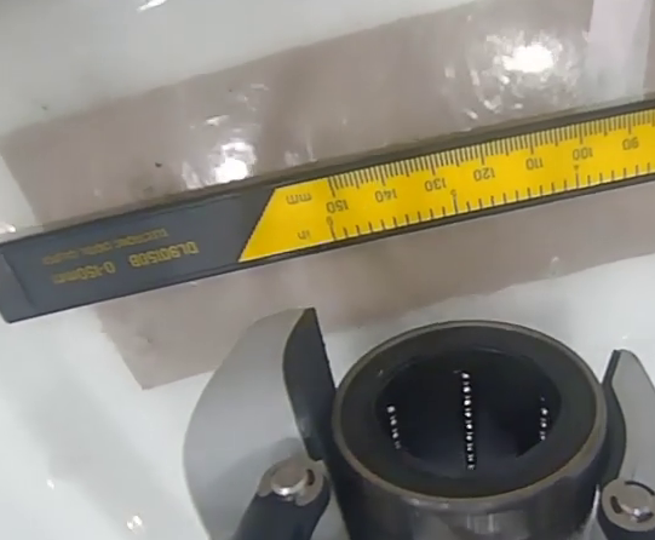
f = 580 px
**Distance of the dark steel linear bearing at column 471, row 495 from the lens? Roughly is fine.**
3 inches.

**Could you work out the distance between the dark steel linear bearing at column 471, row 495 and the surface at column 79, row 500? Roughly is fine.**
It's about 5 inches.

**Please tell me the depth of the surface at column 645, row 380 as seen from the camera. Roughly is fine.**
I'd estimate 4 inches.

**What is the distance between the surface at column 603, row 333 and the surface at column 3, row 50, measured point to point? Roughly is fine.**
My estimate is 5 inches.

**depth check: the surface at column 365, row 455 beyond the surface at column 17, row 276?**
no

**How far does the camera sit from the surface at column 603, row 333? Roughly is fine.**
That's 5 inches.

